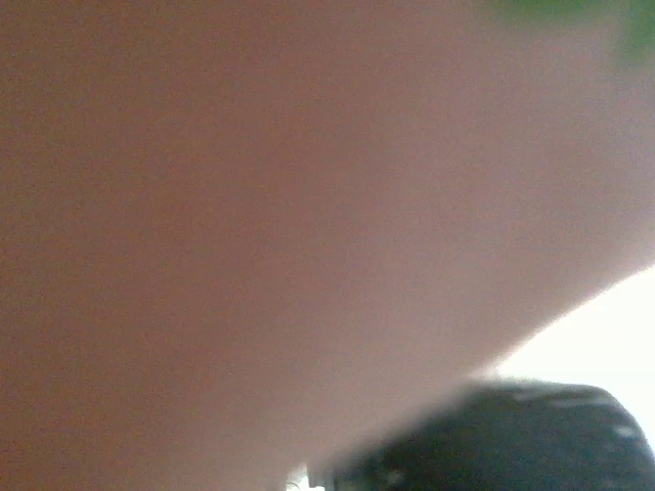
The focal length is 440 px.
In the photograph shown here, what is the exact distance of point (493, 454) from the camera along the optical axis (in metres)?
0.030

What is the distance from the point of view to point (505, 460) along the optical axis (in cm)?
3.2

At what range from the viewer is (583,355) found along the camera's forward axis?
163 mm

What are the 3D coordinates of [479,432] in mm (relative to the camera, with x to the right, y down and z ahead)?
(11, 13, 31)

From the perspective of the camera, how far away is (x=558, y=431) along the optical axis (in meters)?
0.032

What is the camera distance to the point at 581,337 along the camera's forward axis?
0.534ft

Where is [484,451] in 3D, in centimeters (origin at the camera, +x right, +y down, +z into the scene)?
(1.1, 1.4, 3.0)

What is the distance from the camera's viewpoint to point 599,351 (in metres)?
0.165

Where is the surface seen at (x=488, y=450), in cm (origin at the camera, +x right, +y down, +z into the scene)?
(1.1, 1.4, 3.1)

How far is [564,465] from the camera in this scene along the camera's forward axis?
3.1 centimetres

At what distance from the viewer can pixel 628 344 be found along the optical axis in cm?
16.6

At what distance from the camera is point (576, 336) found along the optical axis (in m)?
0.162
